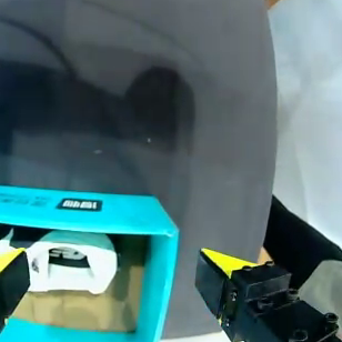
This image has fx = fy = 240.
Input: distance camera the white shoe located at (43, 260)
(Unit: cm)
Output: It's 25.5 centimetres away.
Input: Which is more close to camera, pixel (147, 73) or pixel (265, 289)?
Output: I'd say pixel (265, 289).
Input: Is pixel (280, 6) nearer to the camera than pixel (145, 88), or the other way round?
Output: Pixel (145, 88), I think.
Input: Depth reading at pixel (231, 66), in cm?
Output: I'd estimate 38.0 centimetres.
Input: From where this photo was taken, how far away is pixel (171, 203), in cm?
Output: It's 38.4 centimetres away.
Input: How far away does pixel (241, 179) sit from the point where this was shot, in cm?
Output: Depth: 41.1 centimetres.
